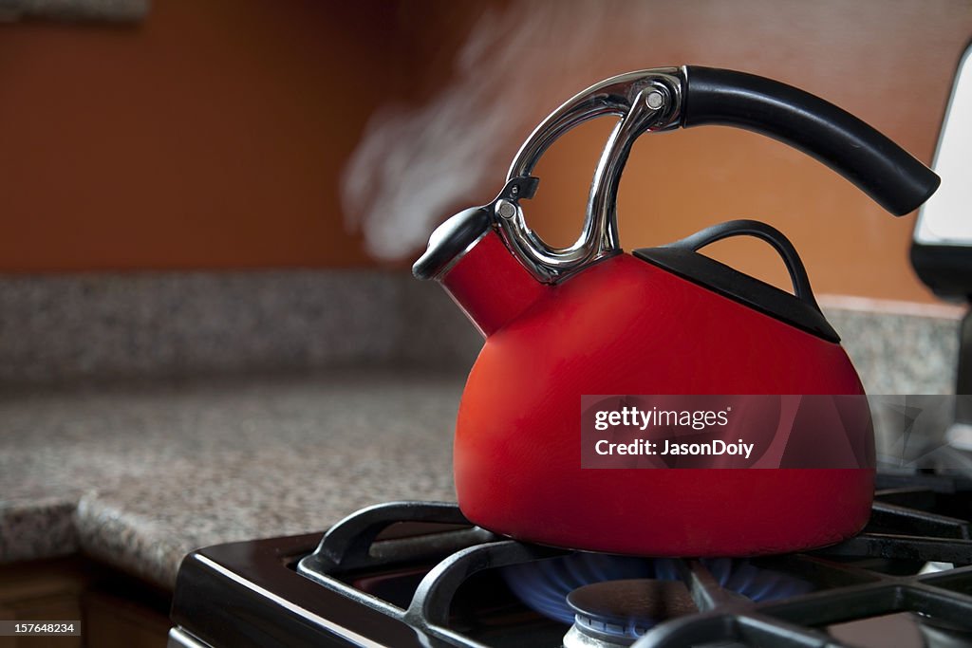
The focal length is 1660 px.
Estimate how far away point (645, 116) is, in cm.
82.3
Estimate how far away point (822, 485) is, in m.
0.79
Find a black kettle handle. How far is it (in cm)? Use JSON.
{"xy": [810, 133], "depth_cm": 81.7}
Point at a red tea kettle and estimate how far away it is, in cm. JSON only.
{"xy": [654, 334], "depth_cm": 77.8}
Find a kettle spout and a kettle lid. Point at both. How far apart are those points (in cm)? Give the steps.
Kettle spout: at (478, 270), depth ≈ 82.1 cm
Kettle lid: at (743, 282), depth ≈ 79.9 cm
Gap in the image plane ≈ 12.8 cm
Depth gap = 82.1 - 79.9 = 2.2 cm
Total distance = sqrt(gap in the image plane^2 + depth gap^2) = sqrt(12.8^2 + 2.2^2) = 13.0 cm
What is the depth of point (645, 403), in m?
0.77
